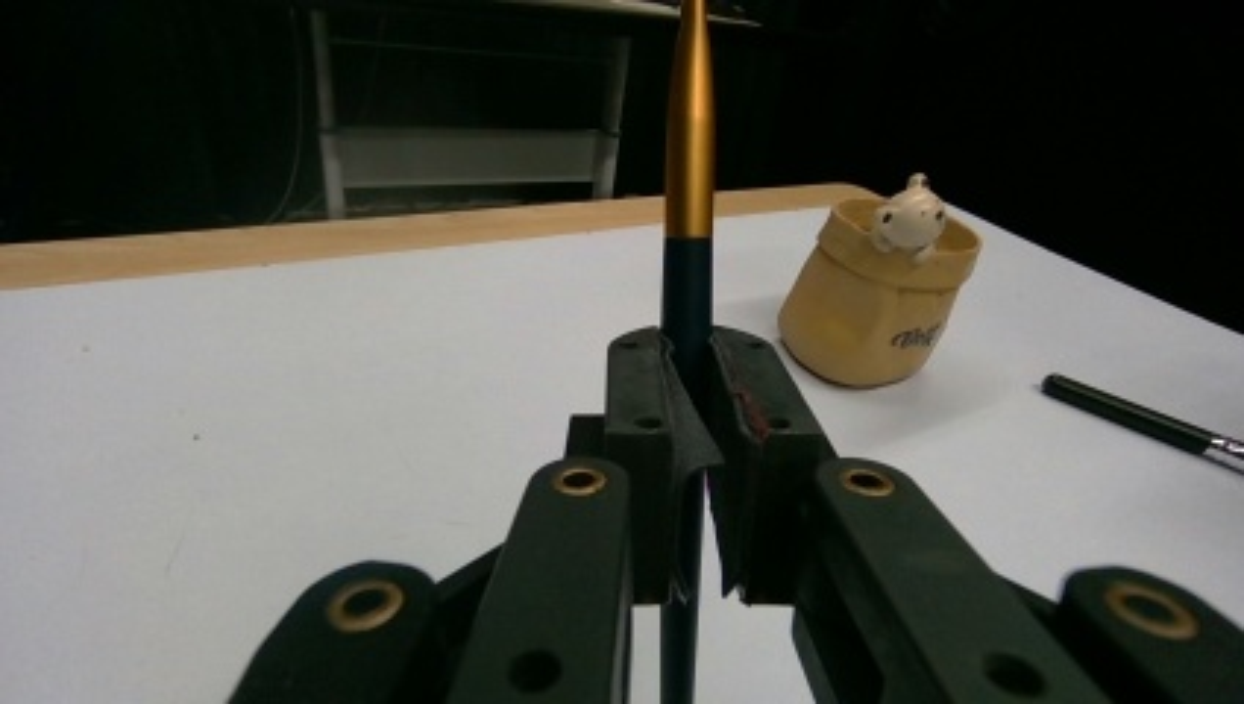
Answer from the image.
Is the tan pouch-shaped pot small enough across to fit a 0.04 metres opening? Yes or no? no
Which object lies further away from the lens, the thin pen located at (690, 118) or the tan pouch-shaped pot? the tan pouch-shaped pot
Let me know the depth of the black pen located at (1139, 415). 0.33 metres
